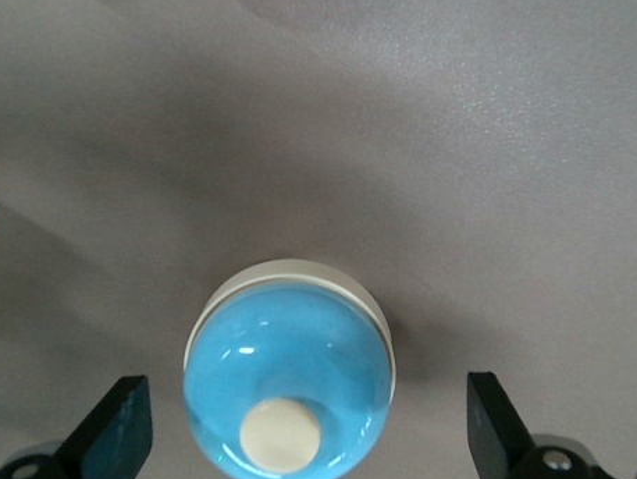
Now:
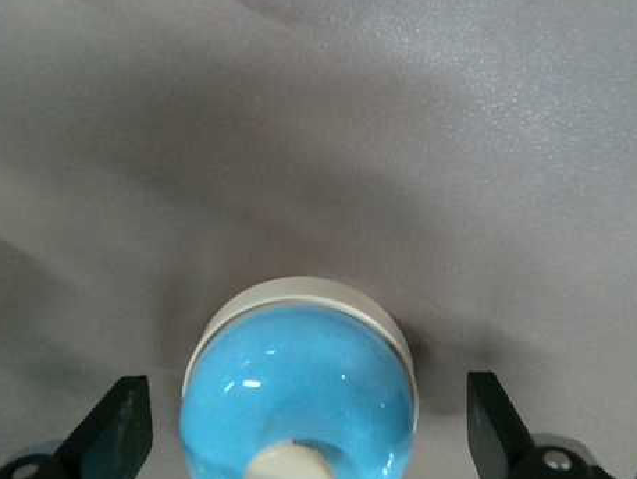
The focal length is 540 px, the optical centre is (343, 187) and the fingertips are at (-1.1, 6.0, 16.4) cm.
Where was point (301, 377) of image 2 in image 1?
[290, 344]
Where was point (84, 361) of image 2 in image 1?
[102, 332]
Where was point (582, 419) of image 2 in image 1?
[550, 390]
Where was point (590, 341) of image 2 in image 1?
[558, 317]
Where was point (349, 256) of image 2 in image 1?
[336, 241]
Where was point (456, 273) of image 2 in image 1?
[435, 255]
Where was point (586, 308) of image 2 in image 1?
[554, 286]
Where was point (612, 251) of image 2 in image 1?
[578, 234]
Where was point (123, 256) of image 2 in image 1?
[139, 237]
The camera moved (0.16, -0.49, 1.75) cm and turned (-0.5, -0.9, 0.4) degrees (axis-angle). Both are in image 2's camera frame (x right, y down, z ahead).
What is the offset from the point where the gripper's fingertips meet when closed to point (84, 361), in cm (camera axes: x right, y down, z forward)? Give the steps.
In image 1: (102, 332)
Lens distortion: small
Corrected for the turn = (102, 332) rotated by (0.5, 0.9, -0.4) degrees = (114, 328)
Shift in y = 328 − 361 = -33 px
Pixels from centre = 328 − 187 = 141 px
Depth = (focal length × move down − pixels from centre × move ahead) / shift = (540 × (-0.49) − 141 × 1.75) / (-33) = (-264.6 − 246.75) / (-33) = -511.35 / (-33) = 15.5 cm
Right of the camera = (x − centre x) × depth / focal length = (84 − 343) × 15.5 / 540 = -7.4 cm
Down from the camera = (y − centre y) × depth / focal length = (361 − 187) × 15.5 / 540 = 5.0 cm
Offset = (right, down, depth) − fingertips = (-7.4, 5.0, 15.5) − (-1.1, 6.0, 16.4) = (-6.3, -1.0, -0.9) cm
Between the fingers? no
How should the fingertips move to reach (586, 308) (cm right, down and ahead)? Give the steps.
In image 1: (554, 286)
Lens distortion: small
Corrected for the turn = (554, 286) rotated by (0.5, 0.9, -0.4) degrees = (564, 280)
Shift in y = 280 − 308 = -28 px
Pixels from centre = 280 − 187 = 93 px
Depth = (focal length × move down − pixels from centre × move ahead) / shift = (540 × (-0.49) − 93 × 1.75) / (-28) = (-264.6 − 162.75) / (-28) = -427.35 / (-28) = 15.3 cm
Right of the camera = (x − centre x) × depth / focal length = (586 − 343) × 15.3 / 540 = 6.9 cm
Down from the camera = (y − centre y) × depth / focal length = (308 − 187) × 15.3 / 540 = 3.4 cm
Offset = (right, down, depth) − fingertips = (6.9, 3.4, 15.3) − (-1.1, 6.0, 16.4) = (8.0, -2.6, -1.1) cm
Between the fingers? no
